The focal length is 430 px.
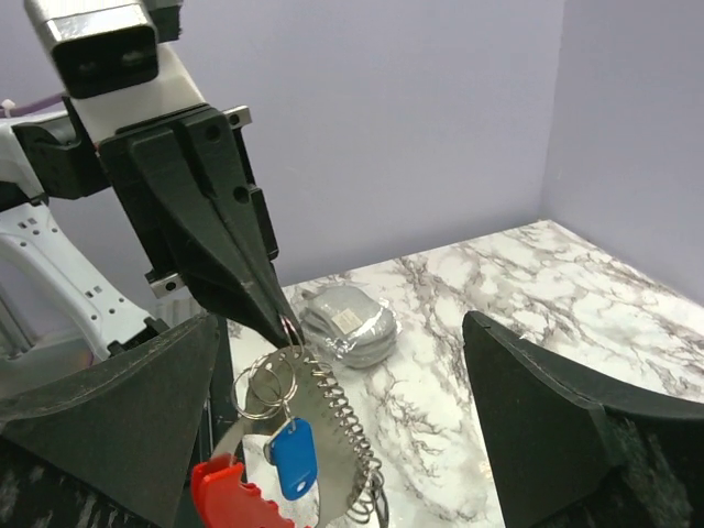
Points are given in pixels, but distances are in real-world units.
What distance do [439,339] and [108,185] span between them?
0.489 m

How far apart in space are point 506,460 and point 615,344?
0.608 meters

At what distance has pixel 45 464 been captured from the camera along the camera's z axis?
0.220ft

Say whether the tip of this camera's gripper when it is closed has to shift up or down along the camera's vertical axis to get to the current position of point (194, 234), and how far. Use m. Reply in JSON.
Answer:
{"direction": "up", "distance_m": 0.035}

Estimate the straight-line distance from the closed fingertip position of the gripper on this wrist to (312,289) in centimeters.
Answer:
65.5

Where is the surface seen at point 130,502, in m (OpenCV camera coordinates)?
(-0.048, 0.051, 0.091)

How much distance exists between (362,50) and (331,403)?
2.104 feet

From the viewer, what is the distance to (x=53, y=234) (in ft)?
1.553

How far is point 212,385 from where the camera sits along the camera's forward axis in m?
0.618

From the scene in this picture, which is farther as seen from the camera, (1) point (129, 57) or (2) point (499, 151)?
(2) point (499, 151)

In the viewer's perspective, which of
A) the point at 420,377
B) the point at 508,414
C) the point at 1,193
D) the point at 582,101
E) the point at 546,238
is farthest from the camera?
the point at 546,238

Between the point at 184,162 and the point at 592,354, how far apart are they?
1.951 feet

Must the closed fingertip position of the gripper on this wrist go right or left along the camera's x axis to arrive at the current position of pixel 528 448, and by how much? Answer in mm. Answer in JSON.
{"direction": "right", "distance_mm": 44}

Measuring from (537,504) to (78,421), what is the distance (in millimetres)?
90

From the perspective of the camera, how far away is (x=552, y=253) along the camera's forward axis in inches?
32.70

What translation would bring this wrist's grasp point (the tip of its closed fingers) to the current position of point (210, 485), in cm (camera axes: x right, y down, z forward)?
(-5.9, 7.9, 4.4)

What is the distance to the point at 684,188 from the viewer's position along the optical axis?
2.162 feet

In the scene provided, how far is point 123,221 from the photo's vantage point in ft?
2.320

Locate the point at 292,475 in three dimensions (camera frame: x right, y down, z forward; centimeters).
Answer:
(-2.9, 9.8, 20.0)

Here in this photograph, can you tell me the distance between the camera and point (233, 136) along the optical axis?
23.9 centimetres

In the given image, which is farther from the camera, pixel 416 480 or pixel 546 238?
pixel 546 238

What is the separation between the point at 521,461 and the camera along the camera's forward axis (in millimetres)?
97

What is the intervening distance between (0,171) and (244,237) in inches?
12.18

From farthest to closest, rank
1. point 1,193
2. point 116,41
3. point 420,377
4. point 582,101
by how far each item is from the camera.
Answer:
1. point 582,101
2. point 420,377
3. point 1,193
4. point 116,41

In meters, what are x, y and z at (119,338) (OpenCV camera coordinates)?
(-0.256, 0.078, 0.466)

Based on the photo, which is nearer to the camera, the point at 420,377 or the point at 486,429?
the point at 486,429

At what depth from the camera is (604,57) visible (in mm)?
734
